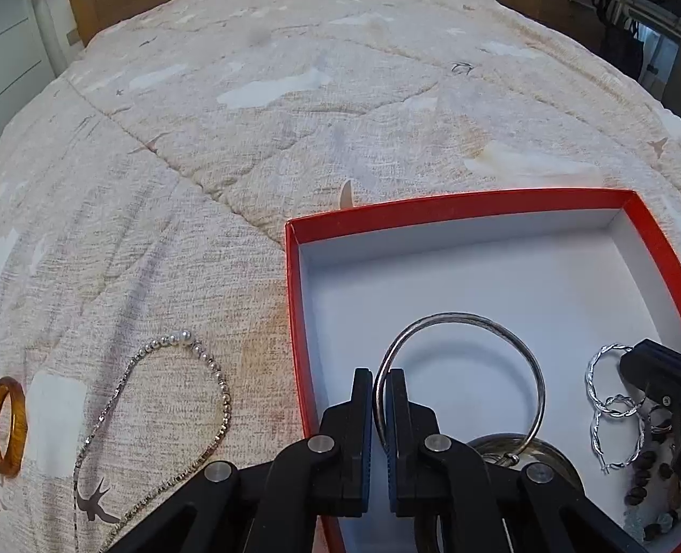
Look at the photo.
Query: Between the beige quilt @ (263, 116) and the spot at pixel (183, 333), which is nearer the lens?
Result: the spot at pixel (183, 333)
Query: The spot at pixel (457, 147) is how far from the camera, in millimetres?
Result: 217 millimetres
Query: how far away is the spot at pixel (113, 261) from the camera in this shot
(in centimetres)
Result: 18.5 centimetres
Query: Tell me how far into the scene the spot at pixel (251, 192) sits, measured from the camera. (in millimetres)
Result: 202 millimetres
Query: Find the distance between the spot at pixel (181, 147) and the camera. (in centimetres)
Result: 25.1 centimetres
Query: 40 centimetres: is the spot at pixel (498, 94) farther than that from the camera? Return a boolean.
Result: false
